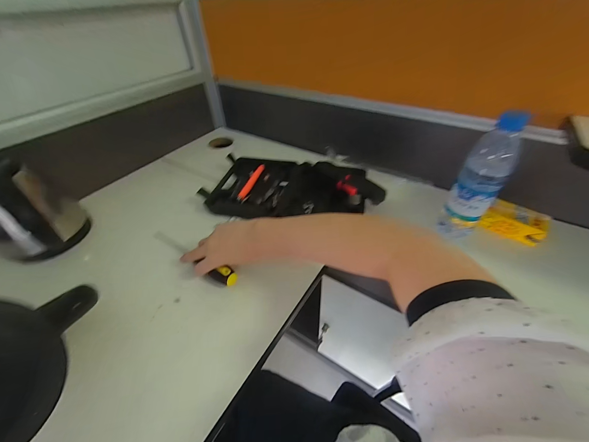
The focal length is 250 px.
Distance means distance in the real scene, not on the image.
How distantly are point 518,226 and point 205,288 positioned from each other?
56.5cm

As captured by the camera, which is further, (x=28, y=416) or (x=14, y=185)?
(x=14, y=185)

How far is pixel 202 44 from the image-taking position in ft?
2.414

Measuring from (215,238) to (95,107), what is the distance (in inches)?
26.50

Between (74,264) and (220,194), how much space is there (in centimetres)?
30.8

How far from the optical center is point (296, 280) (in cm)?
43.9

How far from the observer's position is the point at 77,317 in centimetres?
29.0

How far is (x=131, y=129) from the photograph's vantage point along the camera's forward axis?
718 millimetres

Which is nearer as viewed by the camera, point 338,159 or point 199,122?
point 338,159

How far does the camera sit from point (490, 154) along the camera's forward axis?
383mm

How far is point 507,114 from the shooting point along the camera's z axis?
0.363 metres

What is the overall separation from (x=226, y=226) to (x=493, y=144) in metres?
0.423

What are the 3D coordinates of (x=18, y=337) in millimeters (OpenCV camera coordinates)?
(-265, 112, 240)

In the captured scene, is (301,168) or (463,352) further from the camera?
(301,168)

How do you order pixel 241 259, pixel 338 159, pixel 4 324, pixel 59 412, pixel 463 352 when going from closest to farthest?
pixel 463 352, pixel 4 324, pixel 59 412, pixel 241 259, pixel 338 159

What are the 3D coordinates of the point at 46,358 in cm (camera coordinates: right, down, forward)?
(-24.9, 13.8, 25.2)

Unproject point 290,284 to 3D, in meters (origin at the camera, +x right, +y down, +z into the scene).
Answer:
(-0.006, 0.111, 0.437)

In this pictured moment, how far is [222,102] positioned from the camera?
2.760 feet

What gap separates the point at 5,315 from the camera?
0.234 meters

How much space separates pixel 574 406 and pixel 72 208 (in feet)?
2.424

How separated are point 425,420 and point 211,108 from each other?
0.932 meters

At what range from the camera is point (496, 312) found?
164 mm

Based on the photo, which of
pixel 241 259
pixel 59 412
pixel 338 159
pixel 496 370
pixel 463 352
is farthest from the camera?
pixel 338 159
